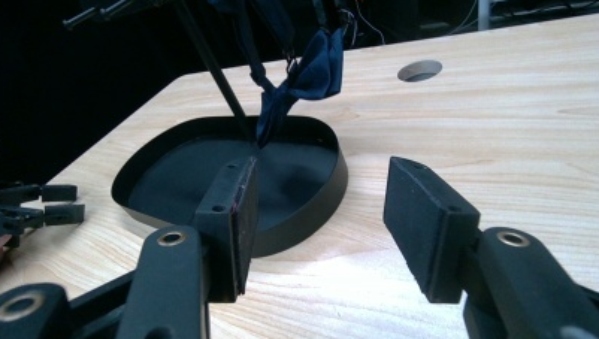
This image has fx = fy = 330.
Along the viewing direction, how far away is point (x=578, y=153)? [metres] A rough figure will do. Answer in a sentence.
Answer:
Point (x=578, y=153) sits about 0.23 m away.
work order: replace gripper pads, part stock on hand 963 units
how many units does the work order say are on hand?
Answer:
the work order says 963 units are on hand.
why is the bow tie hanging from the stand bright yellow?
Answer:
it isn't yellow, the bow tie is dark blue.
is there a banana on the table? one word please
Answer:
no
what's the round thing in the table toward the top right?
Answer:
a hole in the tabletop
